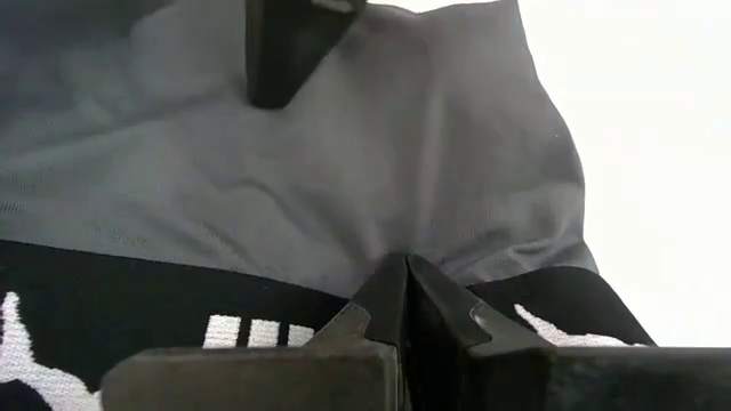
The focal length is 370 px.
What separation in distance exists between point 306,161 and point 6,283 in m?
0.088

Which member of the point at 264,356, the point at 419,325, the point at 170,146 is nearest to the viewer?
the point at 264,356

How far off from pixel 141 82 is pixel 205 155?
35 millimetres

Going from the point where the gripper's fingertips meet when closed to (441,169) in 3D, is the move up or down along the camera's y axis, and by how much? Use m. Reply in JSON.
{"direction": "up", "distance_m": 0.032}

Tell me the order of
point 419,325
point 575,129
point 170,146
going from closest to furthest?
point 419,325 < point 170,146 < point 575,129

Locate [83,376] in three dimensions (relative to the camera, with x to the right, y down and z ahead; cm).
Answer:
(-7.3, 4.3, 9.4)

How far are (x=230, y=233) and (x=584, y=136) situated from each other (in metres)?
0.151

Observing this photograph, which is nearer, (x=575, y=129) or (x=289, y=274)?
(x=289, y=274)

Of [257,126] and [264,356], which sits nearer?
[264,356]

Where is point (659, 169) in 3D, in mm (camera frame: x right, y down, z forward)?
(129, -17, 162)

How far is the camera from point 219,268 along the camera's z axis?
0.108 metres

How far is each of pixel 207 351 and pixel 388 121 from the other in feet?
0.351

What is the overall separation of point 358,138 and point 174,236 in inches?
2.58

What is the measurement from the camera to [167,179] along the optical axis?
0.367 feet

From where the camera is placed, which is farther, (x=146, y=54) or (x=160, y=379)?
(x=146, y=54)

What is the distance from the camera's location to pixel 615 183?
15.5cm

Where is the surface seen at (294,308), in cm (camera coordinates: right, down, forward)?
(-2.1, 2.9, 10.6)

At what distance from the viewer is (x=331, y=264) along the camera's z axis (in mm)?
114

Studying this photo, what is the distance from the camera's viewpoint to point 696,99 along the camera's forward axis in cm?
18.4

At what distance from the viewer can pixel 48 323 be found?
9.6 cm

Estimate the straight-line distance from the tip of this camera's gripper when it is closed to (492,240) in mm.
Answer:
33

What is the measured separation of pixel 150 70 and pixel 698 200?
22.5cm

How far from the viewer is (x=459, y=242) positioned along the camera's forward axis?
11.8cm

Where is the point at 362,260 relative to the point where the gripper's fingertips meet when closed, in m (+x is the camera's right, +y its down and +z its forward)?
(-0.012, -0.003, 0.005)

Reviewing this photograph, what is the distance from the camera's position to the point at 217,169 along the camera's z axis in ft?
0.385

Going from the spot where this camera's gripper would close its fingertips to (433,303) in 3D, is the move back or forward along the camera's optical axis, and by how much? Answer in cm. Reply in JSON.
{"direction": "back", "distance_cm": 3.5}

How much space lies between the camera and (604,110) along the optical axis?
170 millimetres
